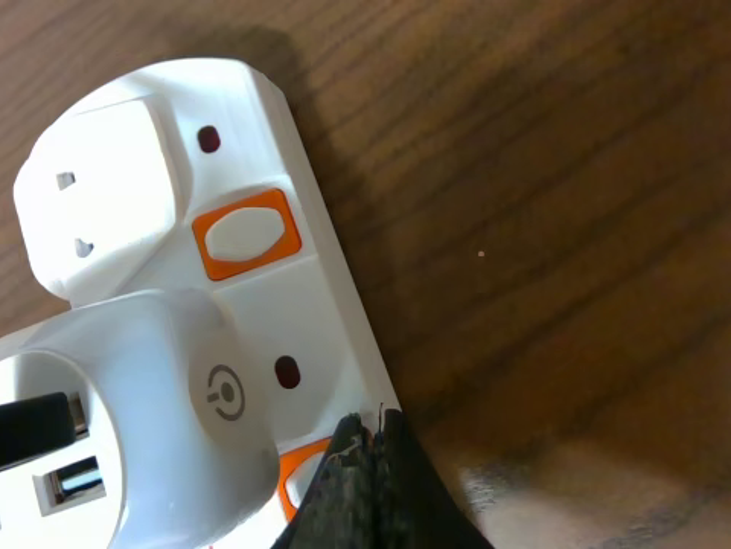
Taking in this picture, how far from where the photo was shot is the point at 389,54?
123mm

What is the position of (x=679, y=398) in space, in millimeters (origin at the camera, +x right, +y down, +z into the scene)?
(63, 25, 100)

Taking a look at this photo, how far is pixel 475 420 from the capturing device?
0.113 m

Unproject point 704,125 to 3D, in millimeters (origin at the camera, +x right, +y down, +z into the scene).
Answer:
(68, -30, 100)

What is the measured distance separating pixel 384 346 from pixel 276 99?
0.219 ft

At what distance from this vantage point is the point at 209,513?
7.7 cm

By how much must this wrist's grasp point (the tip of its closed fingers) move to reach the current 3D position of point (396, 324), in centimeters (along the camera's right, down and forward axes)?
(1.0, -2.2, 2.4)

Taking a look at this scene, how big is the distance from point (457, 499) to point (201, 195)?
0.090 meters

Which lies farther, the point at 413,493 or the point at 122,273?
the point at 122,273

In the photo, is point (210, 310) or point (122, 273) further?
point (122, 273)

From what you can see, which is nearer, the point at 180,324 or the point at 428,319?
the point at 180,324

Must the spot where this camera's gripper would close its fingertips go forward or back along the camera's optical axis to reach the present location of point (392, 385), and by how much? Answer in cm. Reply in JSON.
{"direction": "forward", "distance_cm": 2.4}

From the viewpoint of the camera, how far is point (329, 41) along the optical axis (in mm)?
128

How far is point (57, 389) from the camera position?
0.253 feet

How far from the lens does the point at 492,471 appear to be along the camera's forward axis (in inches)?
4.37

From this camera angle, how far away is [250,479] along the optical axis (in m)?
0.082

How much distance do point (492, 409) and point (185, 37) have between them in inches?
5.25

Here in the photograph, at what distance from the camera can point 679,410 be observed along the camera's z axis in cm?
10.0

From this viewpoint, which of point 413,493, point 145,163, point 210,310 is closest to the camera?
point 413,493

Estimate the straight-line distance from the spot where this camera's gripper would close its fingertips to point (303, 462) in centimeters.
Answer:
1.2

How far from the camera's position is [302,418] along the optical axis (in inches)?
3.97

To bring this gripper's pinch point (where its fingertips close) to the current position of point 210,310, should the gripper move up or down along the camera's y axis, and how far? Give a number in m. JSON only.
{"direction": "up", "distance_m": 0.028}

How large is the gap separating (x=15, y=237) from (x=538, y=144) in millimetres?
168

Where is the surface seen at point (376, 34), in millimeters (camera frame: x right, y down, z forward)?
(3, -60, 124)

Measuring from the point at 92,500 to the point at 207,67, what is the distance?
9.2 cm

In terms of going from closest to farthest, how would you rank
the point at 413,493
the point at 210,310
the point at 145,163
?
the point at 413,493 < the point at 210,310 < the point at 145,163

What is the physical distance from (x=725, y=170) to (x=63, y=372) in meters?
0.127
